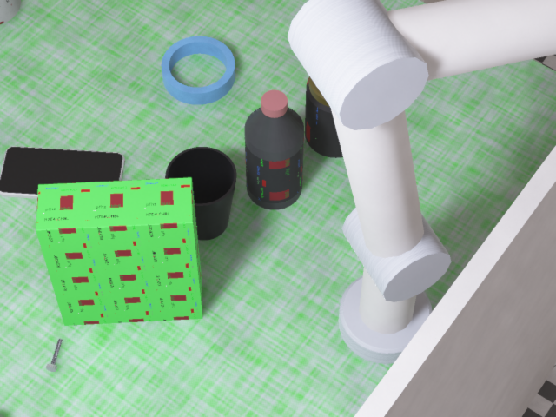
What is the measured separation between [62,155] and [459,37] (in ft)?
2.37

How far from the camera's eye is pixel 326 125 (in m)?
1.55

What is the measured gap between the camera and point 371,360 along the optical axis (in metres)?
1.46

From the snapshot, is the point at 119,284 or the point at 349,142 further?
the point at 119,284

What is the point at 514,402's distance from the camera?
6.552ft

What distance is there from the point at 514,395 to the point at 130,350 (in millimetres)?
718

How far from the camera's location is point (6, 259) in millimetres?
1534

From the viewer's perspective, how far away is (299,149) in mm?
1492

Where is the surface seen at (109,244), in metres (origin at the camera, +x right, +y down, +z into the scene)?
(-0.177, 0.038, 1.338)

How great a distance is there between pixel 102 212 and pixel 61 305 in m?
0.18

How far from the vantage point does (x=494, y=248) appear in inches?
45.41

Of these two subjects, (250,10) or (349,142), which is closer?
(349,142)

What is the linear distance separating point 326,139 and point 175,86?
0.21m

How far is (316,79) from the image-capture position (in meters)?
1.01

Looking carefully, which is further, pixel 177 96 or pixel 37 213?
pixel 177 96

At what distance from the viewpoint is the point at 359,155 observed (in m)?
1.11

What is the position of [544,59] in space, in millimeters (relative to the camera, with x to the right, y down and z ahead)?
(560, -314, 2683)

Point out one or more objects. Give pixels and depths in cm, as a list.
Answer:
- box (122,250): 135.0 cm
